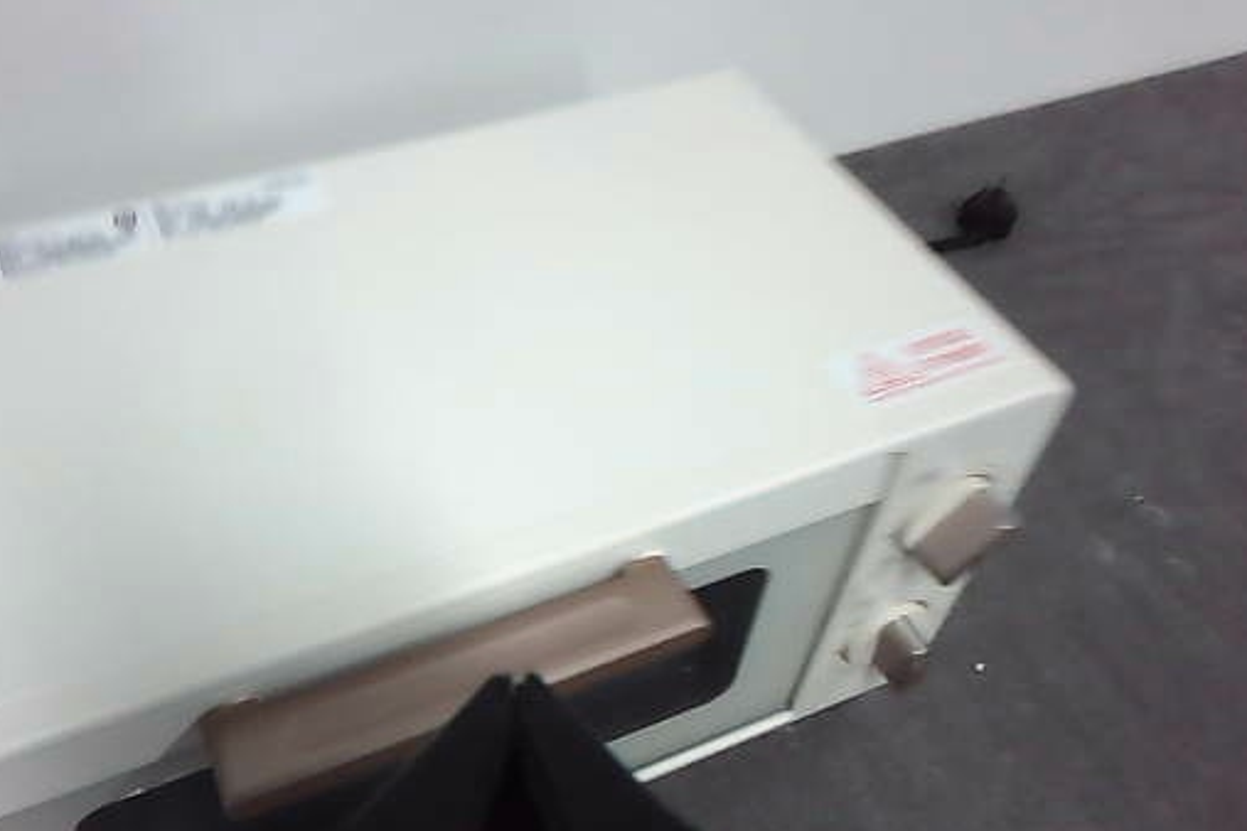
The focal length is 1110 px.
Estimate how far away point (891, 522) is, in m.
0.366
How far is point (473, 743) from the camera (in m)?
0.109
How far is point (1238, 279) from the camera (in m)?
0.702
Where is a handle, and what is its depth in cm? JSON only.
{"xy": [284, 746], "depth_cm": 27.8}
